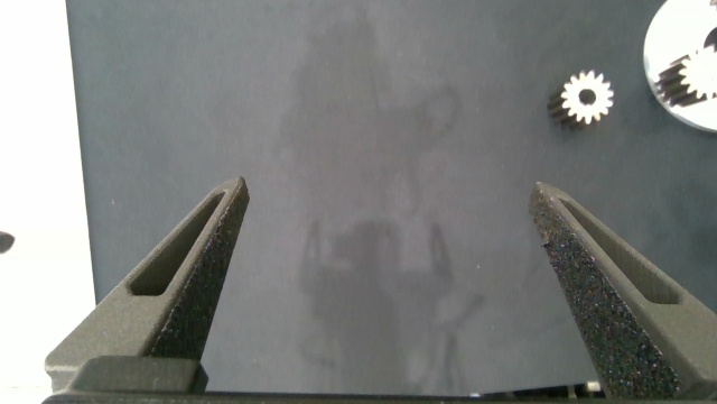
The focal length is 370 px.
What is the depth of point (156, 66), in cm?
33.8
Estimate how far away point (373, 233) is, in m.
0.33
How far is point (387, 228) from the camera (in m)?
0.33
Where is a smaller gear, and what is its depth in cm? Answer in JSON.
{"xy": [580, 101], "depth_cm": 31.2}
